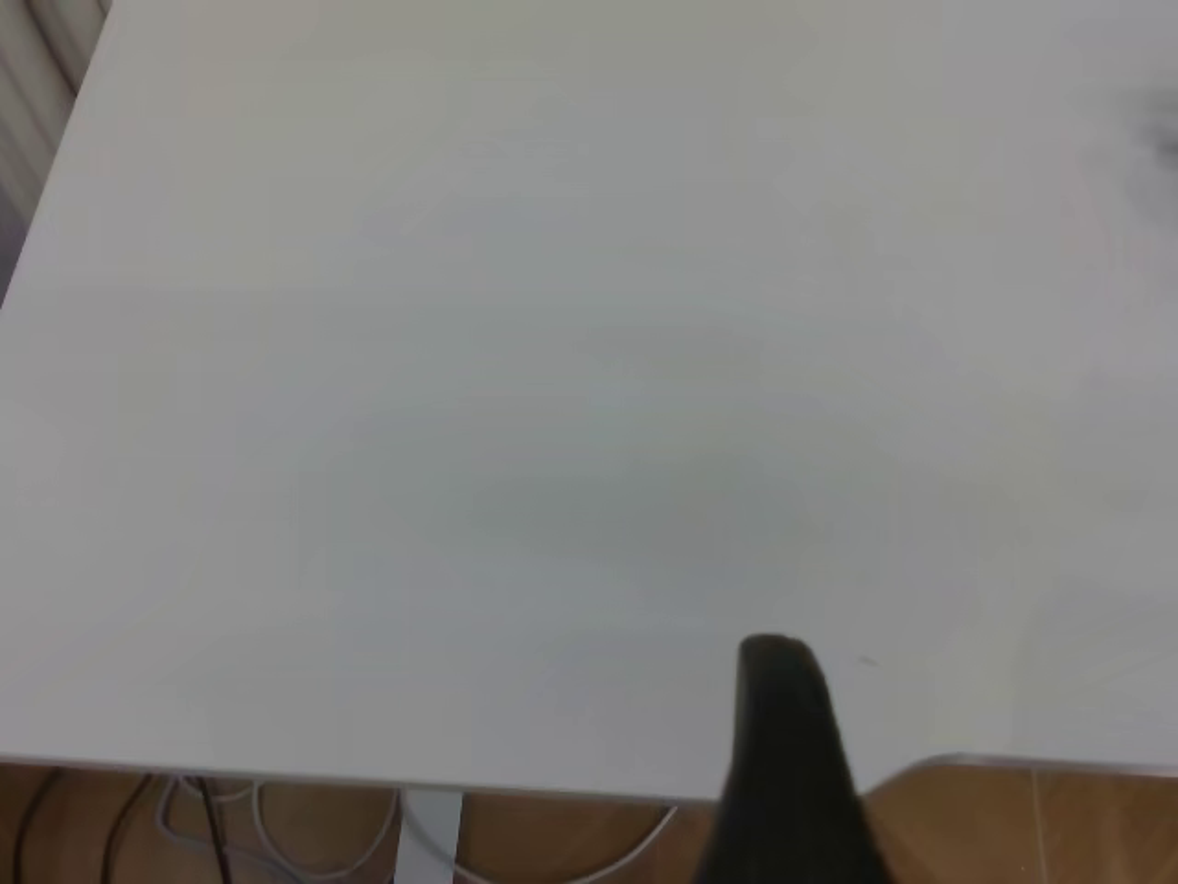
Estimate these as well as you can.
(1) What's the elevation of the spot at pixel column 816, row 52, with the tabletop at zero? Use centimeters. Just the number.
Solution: 0.0
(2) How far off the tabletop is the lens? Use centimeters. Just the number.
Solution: 46.3
